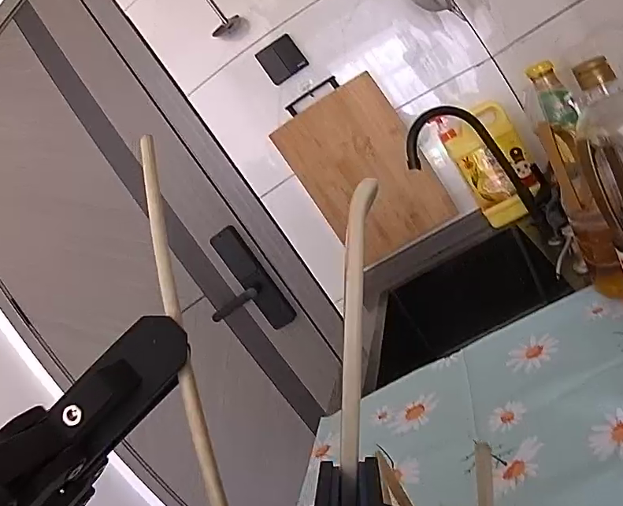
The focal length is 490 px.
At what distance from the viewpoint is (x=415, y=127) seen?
798 millimetres

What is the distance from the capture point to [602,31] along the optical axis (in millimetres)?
385

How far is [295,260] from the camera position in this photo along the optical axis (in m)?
1.133

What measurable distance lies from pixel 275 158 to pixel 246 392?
630 millimetres

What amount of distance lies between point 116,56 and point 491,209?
94.5 cm

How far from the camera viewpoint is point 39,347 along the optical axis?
1.355 m

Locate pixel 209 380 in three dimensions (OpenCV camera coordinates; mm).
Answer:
(-284, 344, 1283)

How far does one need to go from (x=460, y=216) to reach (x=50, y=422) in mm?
986

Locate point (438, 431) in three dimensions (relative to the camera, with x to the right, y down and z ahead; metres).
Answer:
(0.131, 0.181, 0.461)

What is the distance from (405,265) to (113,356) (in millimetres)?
947

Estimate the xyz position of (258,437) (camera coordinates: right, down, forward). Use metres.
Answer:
(-0.157, 0.525, 1.313)

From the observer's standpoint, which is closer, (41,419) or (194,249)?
(41,419)

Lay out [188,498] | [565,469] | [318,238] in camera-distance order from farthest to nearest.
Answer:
[188,498]
[318,238]
[565,469]

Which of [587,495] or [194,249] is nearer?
[587,495]

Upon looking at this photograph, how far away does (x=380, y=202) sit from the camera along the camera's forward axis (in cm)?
102.1

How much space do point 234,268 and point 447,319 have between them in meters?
0.514

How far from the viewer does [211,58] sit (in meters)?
1.020

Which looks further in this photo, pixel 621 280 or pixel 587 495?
pixel 621 280

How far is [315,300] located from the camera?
115.2 cm

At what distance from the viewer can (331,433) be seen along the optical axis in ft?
1.951

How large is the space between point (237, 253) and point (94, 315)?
0.497 metres

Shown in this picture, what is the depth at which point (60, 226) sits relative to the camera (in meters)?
1.231

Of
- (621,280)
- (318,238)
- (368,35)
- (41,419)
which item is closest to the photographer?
(41,419)
